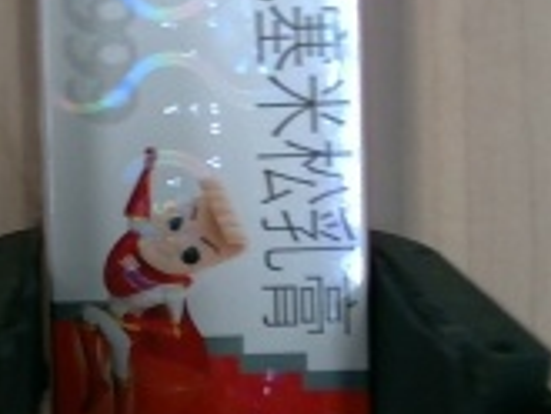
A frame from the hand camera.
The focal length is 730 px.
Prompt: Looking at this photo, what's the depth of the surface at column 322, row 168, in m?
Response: roughly 0.080 meters

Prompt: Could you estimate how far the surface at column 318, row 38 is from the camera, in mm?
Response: roughly 80 millimeters

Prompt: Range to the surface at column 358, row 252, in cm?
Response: roughly 8.2 centimeters

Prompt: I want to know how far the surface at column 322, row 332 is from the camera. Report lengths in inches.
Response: roughly 3.2 inches

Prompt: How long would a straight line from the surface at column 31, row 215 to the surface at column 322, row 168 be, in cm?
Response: roughly 5.6 centimeters

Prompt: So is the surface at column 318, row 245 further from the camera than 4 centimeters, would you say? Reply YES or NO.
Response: YES

